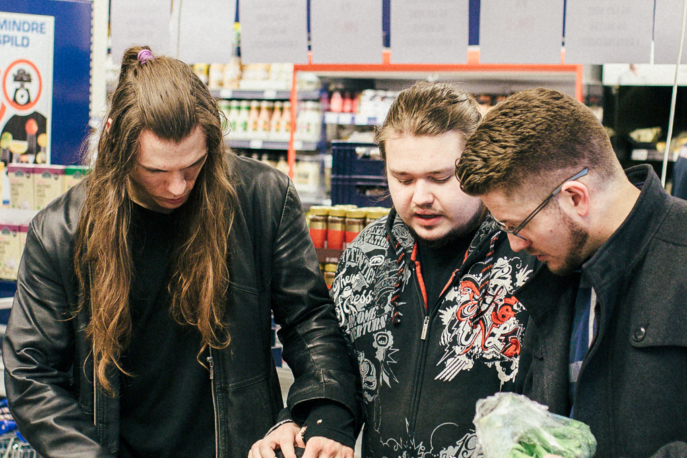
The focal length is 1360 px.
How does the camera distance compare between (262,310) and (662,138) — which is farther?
(662,138)

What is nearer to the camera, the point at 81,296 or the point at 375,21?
the point at 81,296

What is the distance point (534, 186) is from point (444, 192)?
0.40 meters

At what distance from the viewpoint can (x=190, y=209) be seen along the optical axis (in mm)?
2775

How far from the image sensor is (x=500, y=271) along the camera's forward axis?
235 centimetres

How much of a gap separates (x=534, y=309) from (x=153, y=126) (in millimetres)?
831

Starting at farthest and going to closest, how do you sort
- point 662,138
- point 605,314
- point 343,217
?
point 662,138
point 343,217
point 605,314

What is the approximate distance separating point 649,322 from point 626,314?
0.05 metres

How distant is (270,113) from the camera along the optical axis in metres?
10.4

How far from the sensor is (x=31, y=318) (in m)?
2.76

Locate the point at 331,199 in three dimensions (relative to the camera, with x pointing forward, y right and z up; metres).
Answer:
(9.38, -0.08, 0.20)

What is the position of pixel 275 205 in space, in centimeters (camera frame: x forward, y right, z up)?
(293, -15, 5)

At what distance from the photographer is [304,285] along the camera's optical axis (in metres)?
2.94

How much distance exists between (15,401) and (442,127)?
102cm

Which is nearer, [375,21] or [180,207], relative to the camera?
[180,207]

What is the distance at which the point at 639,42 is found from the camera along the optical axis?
4472 millimetres

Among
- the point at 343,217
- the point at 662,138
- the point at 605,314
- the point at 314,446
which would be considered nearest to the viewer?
the point at 605,314

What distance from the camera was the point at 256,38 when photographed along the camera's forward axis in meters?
5.50

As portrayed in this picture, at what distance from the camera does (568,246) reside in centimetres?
204

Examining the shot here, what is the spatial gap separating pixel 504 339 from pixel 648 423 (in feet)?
1.17

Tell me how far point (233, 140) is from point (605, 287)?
28.4 ft

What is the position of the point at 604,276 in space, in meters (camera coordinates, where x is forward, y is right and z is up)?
(2.01, 0.39, -0.07)

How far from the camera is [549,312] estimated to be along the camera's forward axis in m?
2.16
